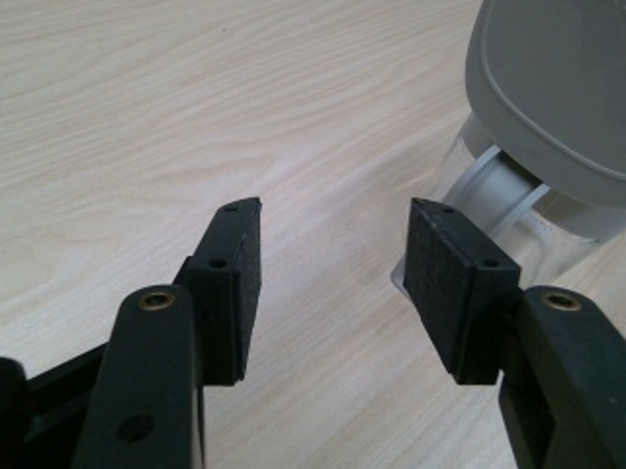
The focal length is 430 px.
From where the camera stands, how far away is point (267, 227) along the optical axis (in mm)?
217

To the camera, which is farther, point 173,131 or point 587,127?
point 173,131

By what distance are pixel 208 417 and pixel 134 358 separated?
0.115 metres

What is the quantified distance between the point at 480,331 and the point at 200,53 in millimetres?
274

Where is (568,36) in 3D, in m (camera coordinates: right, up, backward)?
(0.065, 0.051, -0.109)

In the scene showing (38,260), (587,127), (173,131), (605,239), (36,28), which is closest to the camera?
(587,127)

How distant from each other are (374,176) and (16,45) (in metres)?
0.239

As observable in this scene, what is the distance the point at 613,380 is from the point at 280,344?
14.0 centimetres

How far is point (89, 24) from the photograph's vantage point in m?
0.287

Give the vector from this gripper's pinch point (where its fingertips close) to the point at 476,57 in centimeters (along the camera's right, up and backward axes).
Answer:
(4.1, 5.6, -1.7)

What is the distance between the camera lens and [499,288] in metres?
0.080

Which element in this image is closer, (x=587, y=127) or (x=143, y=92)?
(x=587, y=127)

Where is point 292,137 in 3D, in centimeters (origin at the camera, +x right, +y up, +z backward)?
(-1.3, 5.9, -25.8)

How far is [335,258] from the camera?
0.213 m

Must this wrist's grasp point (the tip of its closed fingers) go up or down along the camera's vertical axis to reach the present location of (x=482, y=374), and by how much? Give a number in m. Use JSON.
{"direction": "down", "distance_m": 0.026}

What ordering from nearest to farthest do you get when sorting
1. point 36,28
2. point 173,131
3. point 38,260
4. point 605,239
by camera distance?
1. point 605,239
2. point 38,260
3. point 173,131
4. point 36,28

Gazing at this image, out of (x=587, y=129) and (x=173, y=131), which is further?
(x=173, y=131)

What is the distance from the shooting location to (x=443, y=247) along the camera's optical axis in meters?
0.091

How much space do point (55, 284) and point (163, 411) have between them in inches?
6.25

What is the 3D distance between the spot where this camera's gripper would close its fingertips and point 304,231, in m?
0.109

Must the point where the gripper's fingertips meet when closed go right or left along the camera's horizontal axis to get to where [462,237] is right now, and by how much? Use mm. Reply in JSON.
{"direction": "right", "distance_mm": 24}

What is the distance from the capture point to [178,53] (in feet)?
0.937

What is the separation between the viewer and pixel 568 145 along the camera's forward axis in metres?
0.121

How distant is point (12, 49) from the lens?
0.852 feet

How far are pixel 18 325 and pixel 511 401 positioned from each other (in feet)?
0.591

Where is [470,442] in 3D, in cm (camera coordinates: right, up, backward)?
(6.4, -8.5, -17.4)

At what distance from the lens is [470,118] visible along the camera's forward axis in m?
0.175
